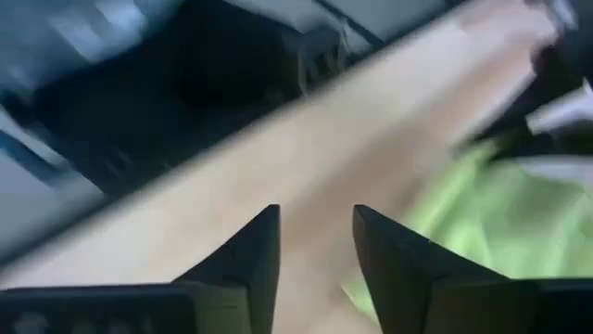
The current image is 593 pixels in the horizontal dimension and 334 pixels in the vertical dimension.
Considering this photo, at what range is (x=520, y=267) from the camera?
0.637 ft

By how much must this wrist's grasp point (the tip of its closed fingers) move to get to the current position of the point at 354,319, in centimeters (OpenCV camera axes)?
(2.4, 7.2, 6.9)

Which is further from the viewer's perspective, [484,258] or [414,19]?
[414,19]

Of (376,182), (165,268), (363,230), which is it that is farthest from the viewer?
(376,182)

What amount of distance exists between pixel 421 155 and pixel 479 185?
46 millimetres

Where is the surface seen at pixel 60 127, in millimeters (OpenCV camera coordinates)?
(-200, -34, 253)

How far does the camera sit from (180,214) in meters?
0.21

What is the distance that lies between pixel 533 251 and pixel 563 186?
0.212ft

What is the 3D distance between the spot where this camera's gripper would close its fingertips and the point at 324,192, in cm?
11.2

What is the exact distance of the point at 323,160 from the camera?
0.23 m

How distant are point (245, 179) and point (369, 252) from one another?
14.9cm

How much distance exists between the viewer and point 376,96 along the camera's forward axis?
269 millimetres

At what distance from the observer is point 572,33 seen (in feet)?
0.53

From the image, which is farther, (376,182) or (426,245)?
(376,182)

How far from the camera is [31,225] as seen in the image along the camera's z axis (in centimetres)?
20.6

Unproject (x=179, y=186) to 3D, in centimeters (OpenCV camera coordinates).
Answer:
(-8.6, 1.3, 22.2)

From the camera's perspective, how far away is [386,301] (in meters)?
0.08

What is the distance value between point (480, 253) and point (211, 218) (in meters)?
0.18

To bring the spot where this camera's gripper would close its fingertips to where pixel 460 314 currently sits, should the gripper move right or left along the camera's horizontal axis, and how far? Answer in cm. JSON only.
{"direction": "right", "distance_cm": 1.8}

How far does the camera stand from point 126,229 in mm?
205

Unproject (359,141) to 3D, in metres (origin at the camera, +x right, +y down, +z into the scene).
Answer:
(0.051, -0.021, 0.244)

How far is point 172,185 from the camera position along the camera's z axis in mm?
222

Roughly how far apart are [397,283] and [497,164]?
0.16 meters

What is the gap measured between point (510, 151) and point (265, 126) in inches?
6.81

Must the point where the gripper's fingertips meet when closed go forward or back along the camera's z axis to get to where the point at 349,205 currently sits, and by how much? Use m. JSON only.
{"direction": "forward", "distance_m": 0.106}

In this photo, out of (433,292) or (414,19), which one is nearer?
(433,292)

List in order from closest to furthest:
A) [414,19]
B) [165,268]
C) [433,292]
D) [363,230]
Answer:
[433,292]
[363,230]
[165,268]
[414,19]
